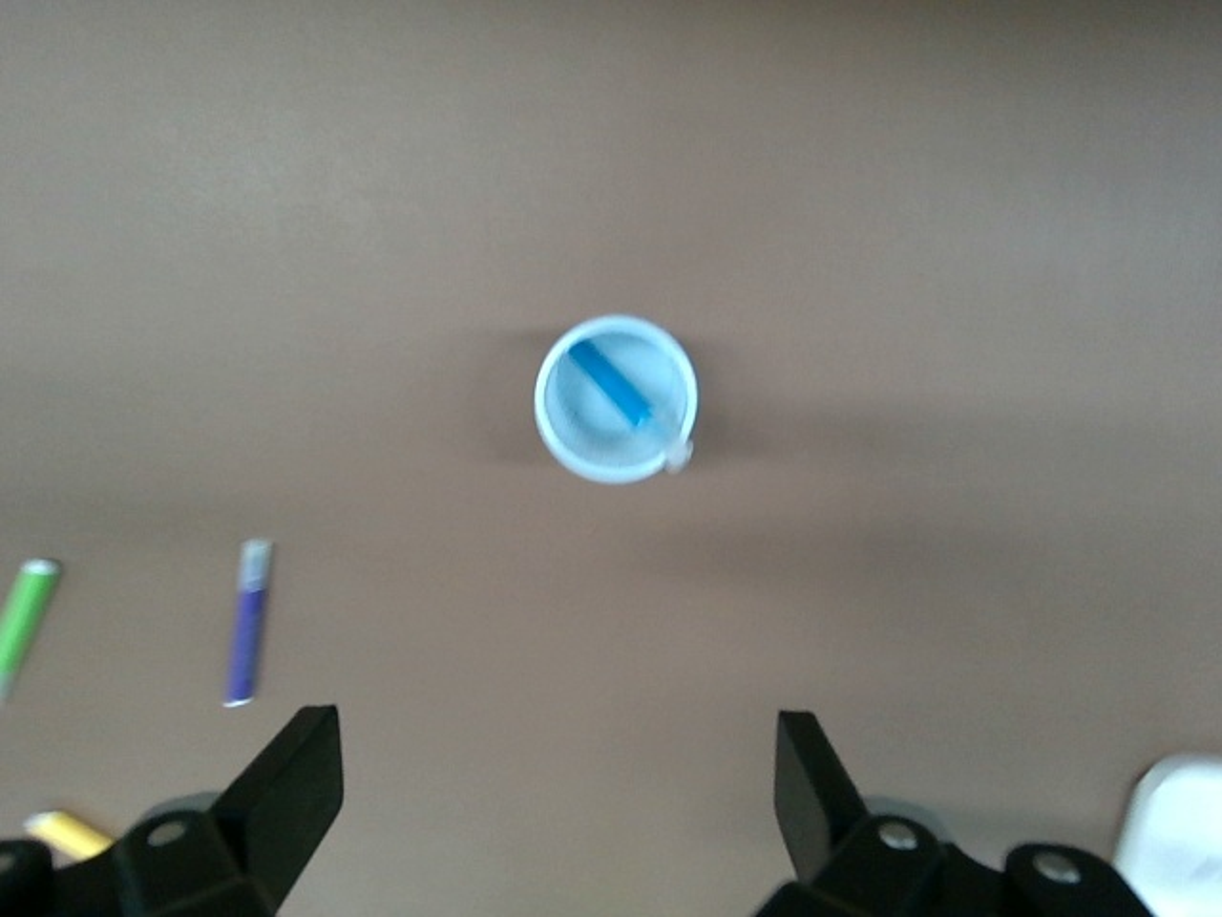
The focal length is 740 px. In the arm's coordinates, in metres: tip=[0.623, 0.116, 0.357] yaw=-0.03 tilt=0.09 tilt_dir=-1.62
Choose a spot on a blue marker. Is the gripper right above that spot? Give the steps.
Blue marker: pixel (256, 553)
Going straight down, the gripper lands at: (592, 471)
Offset right in the image ≈ -0.247 m
Offset up in the image ≈ -0.080 m
Image right, in the arm's axes = (cos(yaw), sin(yaw)) = (cos(-0.03), sin(-0.03)) = (1.000, -0.030)
Image up, in the arm's axes = (-sin(yaw), cos(yaw)) = (0.030, 1.000)
Move = offset right × image right + offset up × image up = -0.247 × (1.000, -0.030) + (-0.080) × (0.030, 1.000) = (-0.249, -0.073) m
Target = tip + move = (0.623, 0.116) + (-0.249, -0.073) = (0.374, 0.043) m
Distance to move = √((-0.249)² + (-0.073)²) = 0.259 m
Lined up (within 0.02 m)? 0.259 ≥ 0.02, so no
